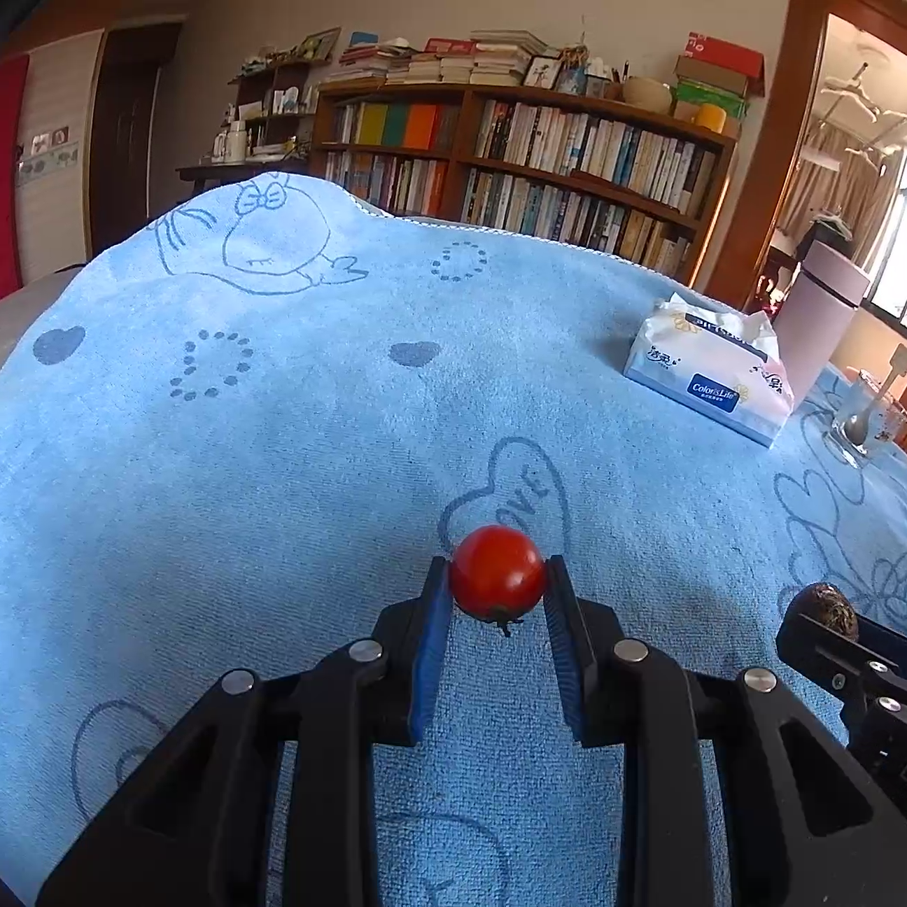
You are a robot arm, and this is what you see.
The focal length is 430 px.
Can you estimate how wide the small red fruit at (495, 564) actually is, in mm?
26
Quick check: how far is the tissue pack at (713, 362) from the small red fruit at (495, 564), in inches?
9.2
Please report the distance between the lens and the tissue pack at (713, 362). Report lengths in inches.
10.4
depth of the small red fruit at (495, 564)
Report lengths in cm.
10.9
